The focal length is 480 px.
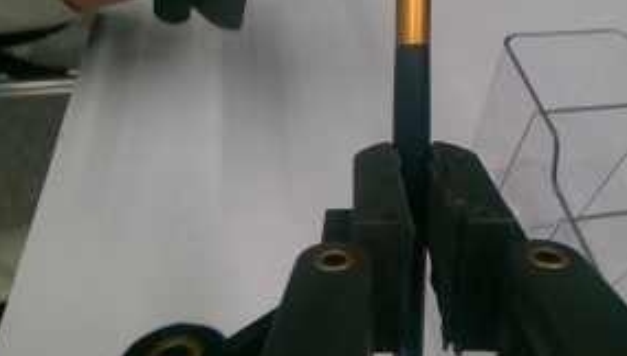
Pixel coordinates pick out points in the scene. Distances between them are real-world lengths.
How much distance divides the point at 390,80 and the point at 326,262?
286mm

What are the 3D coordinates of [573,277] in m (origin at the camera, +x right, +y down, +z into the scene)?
(0.034, 0.013, 0.059)

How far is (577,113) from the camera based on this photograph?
0.186m

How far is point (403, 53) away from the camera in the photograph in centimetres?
8.2

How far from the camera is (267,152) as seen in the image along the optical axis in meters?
0.298

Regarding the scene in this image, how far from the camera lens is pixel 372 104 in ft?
1.054

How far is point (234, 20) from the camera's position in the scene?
212 mm

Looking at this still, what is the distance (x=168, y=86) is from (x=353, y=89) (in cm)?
12.5

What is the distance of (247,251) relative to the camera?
10.17 inches

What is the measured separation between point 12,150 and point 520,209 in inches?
52.20

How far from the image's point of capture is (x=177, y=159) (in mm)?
296

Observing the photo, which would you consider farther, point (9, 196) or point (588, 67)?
point (9, 196)

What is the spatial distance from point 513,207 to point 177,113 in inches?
8.52

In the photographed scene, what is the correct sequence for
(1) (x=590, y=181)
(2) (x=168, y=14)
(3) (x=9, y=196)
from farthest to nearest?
(3) (x=9, y=196) → (2) (x=168, y=14) → (1) (x=590, y=181)

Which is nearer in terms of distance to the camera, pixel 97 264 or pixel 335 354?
pixel 335 354

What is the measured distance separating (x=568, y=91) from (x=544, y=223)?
0.082 m

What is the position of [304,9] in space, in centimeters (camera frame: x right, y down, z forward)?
(-0.7, -13.7, 38.6)

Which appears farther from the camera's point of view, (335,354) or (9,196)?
(9,196)

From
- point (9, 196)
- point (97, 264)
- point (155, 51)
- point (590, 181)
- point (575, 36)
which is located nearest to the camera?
point (575, 36)

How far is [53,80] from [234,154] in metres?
1.259

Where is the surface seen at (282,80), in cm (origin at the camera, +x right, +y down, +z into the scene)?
(-2.1, -6.9, 33.6)

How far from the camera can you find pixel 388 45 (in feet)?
1.174

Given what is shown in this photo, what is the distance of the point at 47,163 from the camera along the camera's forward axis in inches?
48.18
